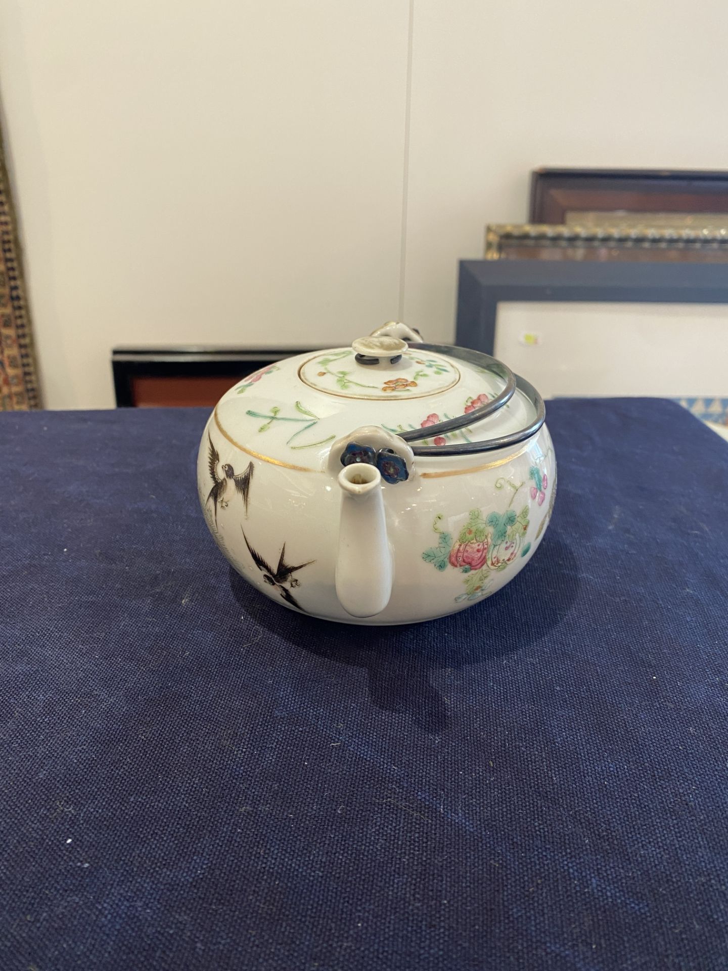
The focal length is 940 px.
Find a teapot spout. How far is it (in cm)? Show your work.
Pixel: (363, 543)
Edge pixels: (361, 465), (365, 615)
Span in pixels = √((365 − 361)² + (615 − 465)²) = 150 px
Actual span ≈ 5.5 cm
Depth = focal length × actual span ÷ span in pixels = 940 × 5.5 ÷ 150 = 34.5 cm
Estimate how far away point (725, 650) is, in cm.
41.5
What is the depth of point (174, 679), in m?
0.395
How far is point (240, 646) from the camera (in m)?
0.413
